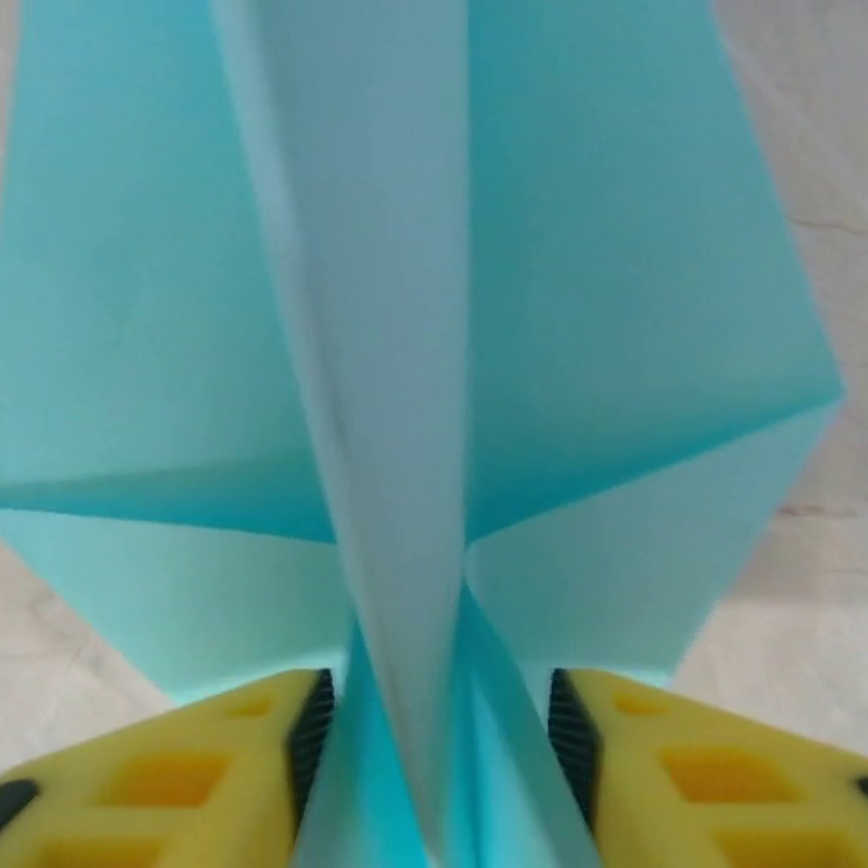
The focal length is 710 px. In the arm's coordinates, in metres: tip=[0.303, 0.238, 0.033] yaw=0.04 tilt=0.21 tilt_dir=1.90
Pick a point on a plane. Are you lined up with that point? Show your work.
Plane: at (402, 360)
Where the gripper would land: (442, 704)
Offset right in the picture ≈ -0.005 m
Offset up in the picture ≈ 0.043 m
Picture right, in the arm's axes = (cos(yaw), sin(yaw)) = (cos(0.04), sin(0.04)) = (0.999, 0.040)
Picture up, in the arm's axes = (-sin(yaw), cos(yaw)) = (-0.040, 0.999)
Move = offset right · picture right + offset up · picture up = -0.005 · (0.999, 0.040) + 0.043 · (-0.040, 0.999) = (-0.007, 0.043) m
Goal = tip + move = (0.303, 0.238) + (-0.007, 0.043) = (0.296, 0.281) m
Length of the move = √((-0.007)² + 0.043²) = 0.044 m
Lined up (within 0.02 m)? 0.044 ≥ 0.02, so no
